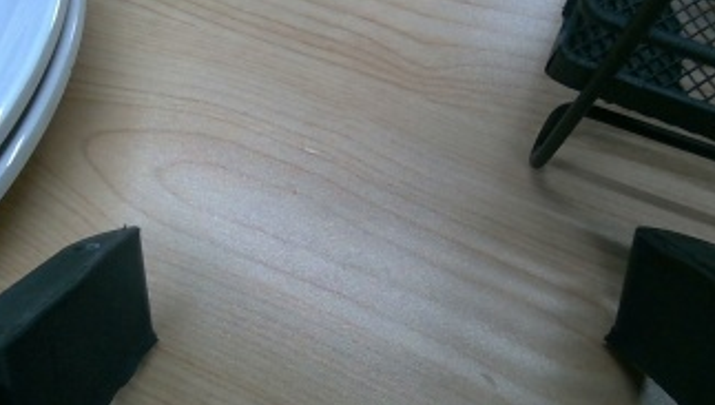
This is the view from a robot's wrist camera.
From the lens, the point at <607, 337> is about 95 mm away.
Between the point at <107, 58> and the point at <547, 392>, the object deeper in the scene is the point at <107, 58>.
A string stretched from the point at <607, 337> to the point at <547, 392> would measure 17 mm.
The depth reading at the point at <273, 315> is 97 mm.
